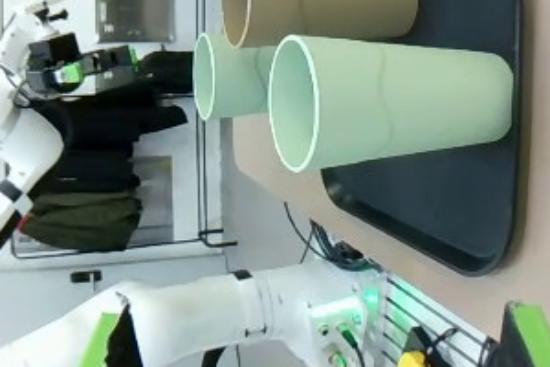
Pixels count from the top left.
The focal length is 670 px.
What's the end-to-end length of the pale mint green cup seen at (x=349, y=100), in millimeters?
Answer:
about 170 millimeters
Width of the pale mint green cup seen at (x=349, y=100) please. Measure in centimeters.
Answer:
about 7.2 centimeters
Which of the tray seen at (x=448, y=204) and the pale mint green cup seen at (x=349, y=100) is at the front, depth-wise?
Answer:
the pale mint green cup
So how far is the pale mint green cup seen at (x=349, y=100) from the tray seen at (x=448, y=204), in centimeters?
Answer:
about 19.4 centimeters
